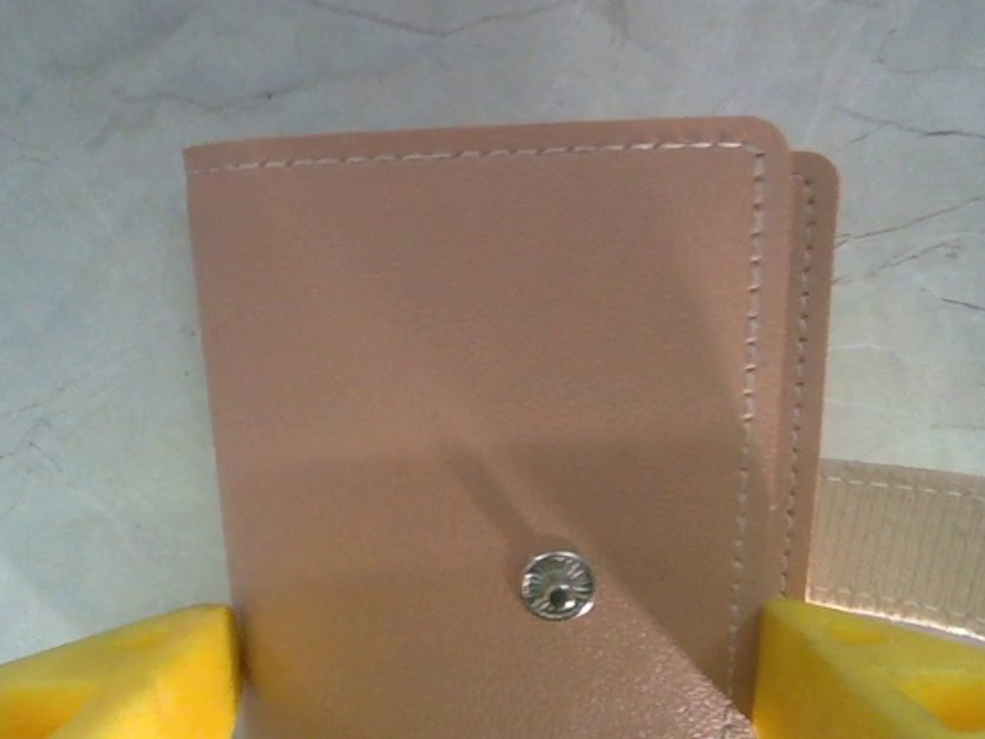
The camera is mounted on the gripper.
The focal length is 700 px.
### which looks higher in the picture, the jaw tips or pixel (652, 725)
the jaw tips

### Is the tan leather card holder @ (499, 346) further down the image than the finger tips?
no

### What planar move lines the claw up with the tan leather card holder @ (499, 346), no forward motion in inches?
right by 0.0 in, then up by 1.6 in

